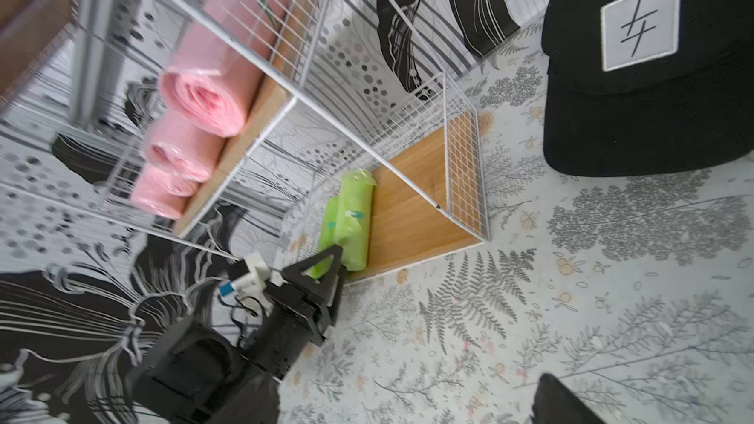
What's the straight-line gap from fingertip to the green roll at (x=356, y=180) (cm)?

41.6 centimetres.

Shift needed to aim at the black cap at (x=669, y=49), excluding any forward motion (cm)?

Right 20.8 centimetres; up 10.3 centimetres.

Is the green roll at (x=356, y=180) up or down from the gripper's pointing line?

Down.

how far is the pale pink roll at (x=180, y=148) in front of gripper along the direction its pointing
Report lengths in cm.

15.9 centimetres.

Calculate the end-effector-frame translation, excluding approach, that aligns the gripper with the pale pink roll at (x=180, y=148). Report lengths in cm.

Left 17.6 centimetres; up 3.9 centimetres.

